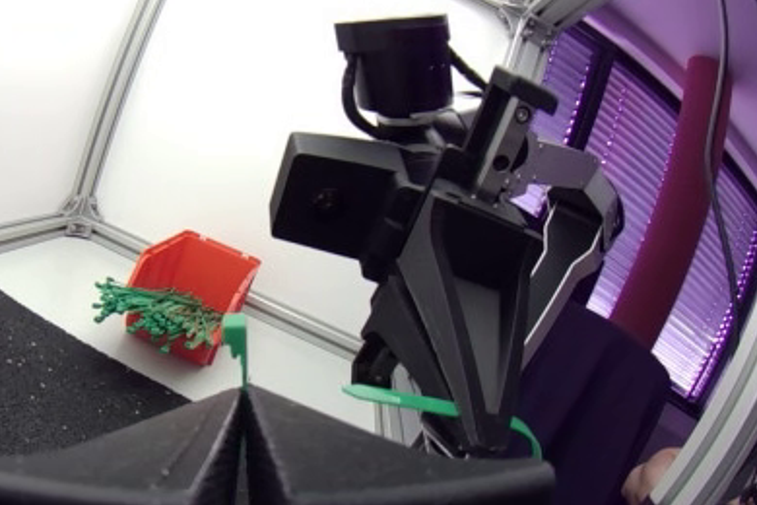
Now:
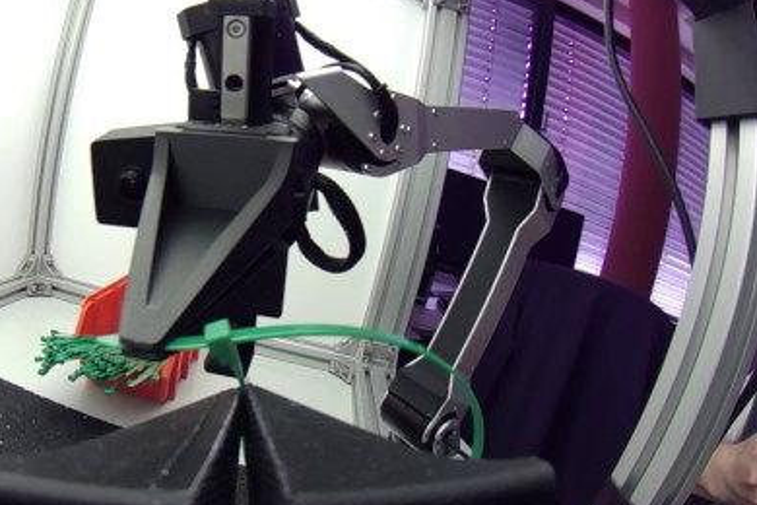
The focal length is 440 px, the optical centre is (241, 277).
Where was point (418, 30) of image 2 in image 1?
[500, 55]
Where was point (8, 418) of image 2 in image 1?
[50, 361]
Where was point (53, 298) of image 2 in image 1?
[90, 241]
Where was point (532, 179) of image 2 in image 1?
[592, 220]
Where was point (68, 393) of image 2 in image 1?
[110, 343]
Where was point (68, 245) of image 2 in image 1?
[115, 192]
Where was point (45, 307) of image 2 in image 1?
[82, 249]
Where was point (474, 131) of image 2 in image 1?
[564, 170]
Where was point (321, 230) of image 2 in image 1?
hidden
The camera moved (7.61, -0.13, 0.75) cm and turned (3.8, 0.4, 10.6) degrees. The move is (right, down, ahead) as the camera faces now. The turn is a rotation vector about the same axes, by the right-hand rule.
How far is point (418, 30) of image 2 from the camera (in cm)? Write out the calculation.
In image 1: (500, 55)
Lens distortion: too large to triangulate
Depth by eye ≈ 67.7 cm
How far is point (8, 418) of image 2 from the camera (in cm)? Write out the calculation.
In image 1: (50, 361)
Lens distortion: too large to triangulate
Depth by eye ≈ 45.1 cm
